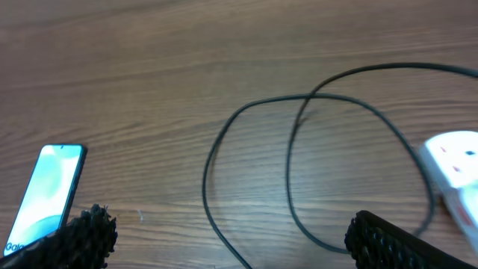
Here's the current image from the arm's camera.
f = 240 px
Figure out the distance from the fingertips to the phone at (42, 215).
36.8 centimeters

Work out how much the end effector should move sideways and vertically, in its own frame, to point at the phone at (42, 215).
27.1 centimeters left, 17.1 centimeters down

